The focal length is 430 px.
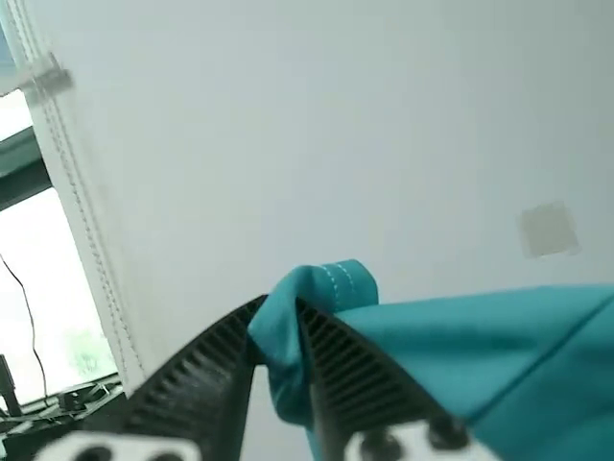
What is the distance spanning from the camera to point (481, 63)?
1.708ft

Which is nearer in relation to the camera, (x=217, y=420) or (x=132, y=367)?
(x=217, y=420)

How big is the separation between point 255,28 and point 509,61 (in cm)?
31.5

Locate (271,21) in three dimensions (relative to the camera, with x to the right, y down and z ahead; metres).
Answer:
(-0.042, -0.268, 0.555)

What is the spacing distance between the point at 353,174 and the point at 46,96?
428 mm

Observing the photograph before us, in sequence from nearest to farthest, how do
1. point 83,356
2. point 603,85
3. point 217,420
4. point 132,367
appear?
1. point 217,420
2. point 603,85
3. point 132,367
4. point 83,356

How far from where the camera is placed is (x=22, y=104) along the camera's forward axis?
2.002 feet

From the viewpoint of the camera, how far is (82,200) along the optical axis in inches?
23.32

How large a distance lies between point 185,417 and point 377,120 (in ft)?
1.649

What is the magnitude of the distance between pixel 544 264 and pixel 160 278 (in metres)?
0.488

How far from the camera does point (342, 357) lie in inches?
4.01

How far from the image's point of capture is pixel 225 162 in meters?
0.570

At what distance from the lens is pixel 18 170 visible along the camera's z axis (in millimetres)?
690

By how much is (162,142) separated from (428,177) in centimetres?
34.9

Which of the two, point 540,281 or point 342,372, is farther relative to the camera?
point 540,281

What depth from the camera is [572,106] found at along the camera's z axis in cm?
50.8

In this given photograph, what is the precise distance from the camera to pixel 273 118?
559 millimetres

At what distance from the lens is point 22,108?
0.628 meters

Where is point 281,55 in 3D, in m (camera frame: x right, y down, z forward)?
(-0.030, -0.225, 0.555)

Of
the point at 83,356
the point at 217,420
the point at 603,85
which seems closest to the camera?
the point at 217,420

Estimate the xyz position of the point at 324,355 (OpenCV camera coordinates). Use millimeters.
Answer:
(5, 30, 104)

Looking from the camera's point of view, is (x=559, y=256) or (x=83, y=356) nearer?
(x=559, y=256)

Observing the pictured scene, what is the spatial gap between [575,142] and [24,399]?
0.935m
